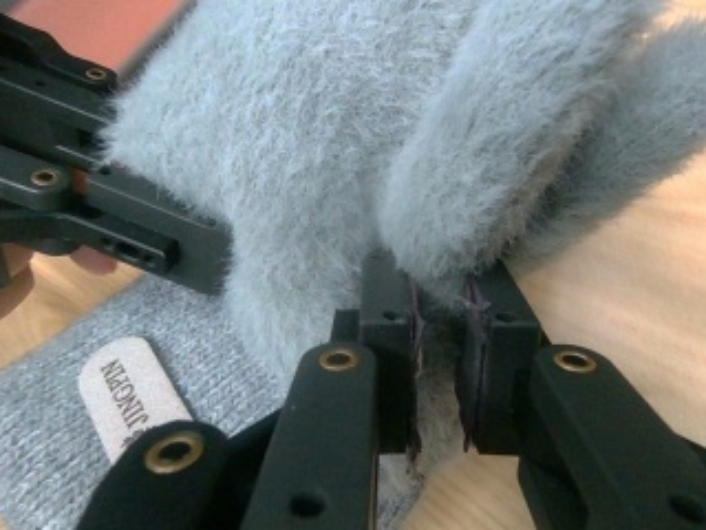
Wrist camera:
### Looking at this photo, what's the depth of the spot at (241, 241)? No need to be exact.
Roughly 13 cm.

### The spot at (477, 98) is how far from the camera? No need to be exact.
That's 8 cm.

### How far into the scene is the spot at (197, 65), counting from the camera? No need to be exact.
I'd estimate 12 cm.

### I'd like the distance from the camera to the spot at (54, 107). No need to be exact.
Depth: 13 cm.

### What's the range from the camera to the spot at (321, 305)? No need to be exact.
The spot at (321, 305) sits about 11 cm away.

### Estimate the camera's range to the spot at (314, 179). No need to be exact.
The spot at (314, 179) sits about 11 cm away.

